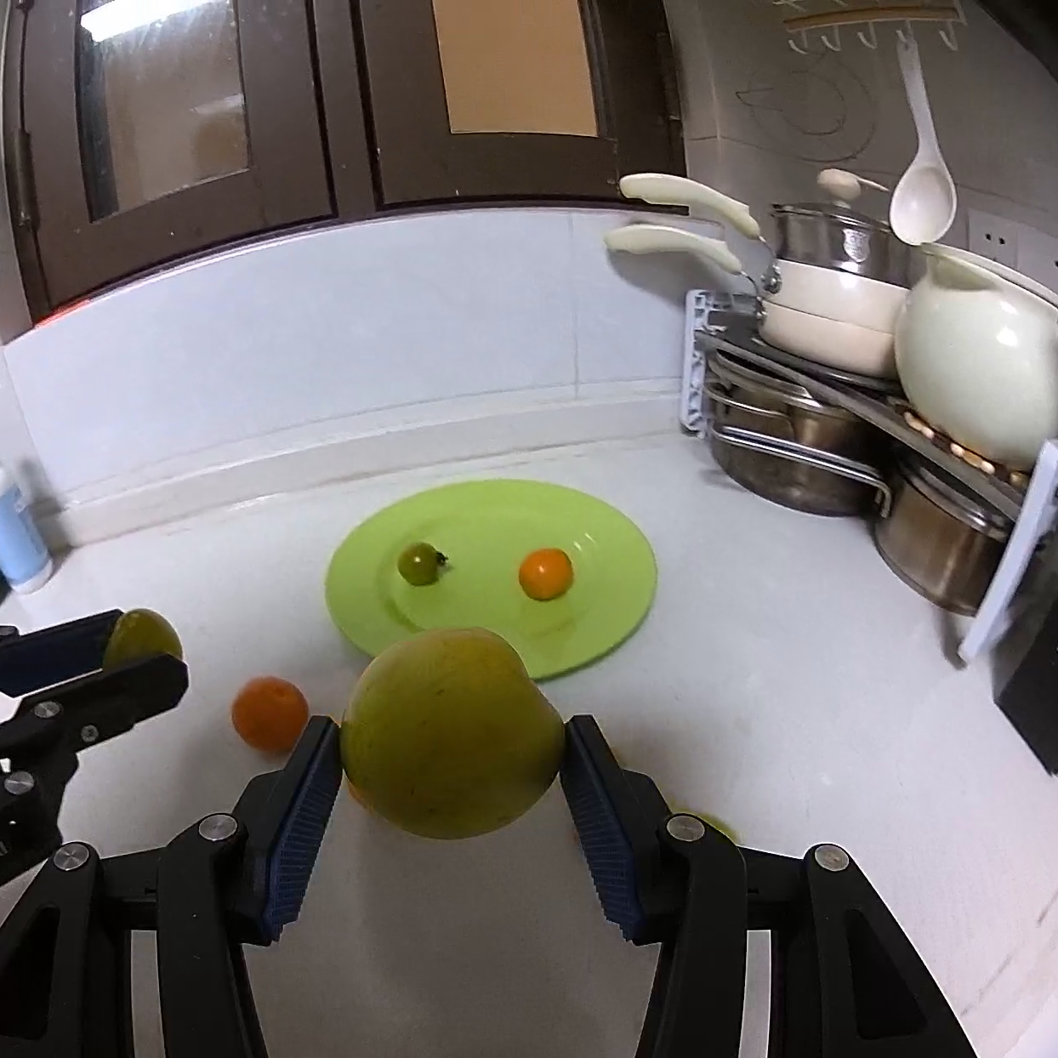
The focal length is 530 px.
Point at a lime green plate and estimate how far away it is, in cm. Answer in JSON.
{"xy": [483, 524], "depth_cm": 40.6}
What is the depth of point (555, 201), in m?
0.439
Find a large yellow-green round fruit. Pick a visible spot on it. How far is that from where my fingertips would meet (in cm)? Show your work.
Where the fingertips would meet: pixel (455, 729), depth ~ 12.9 cm
Large yellow-green round fruit: pixel (450, 742), depth ~ 9.6 cm
Forward = object depth - fingertip depth = 9.6 - 12.9 = -3.3 cm
Right of the fingertips ~ -0.1 cm
Down from the fingertips ~ -0.7 cm
Straight-line distance = sqrt(forward**2 + right**2 + down**2) = sqrt((-3.3)**2 + (-0.1)**2 + (-0.7)**2) = 3.4 cm
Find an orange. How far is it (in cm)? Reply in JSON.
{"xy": [270, 712], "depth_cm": 24.2}
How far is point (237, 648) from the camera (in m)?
0.327
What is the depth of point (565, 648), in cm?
28.2
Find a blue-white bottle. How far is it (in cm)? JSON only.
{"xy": [19, 531], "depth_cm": 39.1}
